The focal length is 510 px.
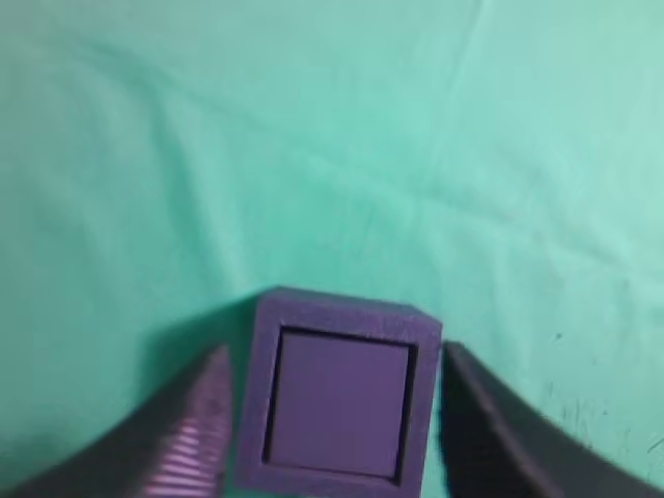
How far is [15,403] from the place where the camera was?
0.293 m

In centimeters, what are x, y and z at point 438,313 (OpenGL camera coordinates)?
(6.1, -4.9, -30.1)

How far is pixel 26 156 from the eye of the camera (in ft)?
0.983

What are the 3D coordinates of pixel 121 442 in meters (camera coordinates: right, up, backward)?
(-0.031, -0.031, -0.076)

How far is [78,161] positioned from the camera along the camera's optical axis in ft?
0.984

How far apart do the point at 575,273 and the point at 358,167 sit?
142 mm

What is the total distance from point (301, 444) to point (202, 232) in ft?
0.447

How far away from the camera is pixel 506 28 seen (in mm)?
304

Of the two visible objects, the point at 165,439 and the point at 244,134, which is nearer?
the point at 165,439

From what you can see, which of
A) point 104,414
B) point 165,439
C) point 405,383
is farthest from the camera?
point 104,414

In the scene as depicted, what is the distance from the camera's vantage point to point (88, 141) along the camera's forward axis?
0.300m

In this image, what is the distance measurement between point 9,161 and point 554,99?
0.322 meters

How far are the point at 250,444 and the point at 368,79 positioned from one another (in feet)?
0.684

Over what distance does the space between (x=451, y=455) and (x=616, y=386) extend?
0.243 metres

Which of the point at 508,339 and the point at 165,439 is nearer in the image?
the point at 165,439

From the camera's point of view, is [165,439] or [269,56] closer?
[165,439]

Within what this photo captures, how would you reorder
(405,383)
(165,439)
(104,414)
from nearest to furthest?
(165,439) → (405,383) → (104,414)

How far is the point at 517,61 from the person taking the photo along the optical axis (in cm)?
30.4

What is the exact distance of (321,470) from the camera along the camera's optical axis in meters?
0.217

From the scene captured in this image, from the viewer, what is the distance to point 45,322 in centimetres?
29.6

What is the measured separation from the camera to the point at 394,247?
0.302 metres

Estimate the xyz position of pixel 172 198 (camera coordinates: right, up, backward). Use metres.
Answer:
(-0.095, 0.019, -0.300)

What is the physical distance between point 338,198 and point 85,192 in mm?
148
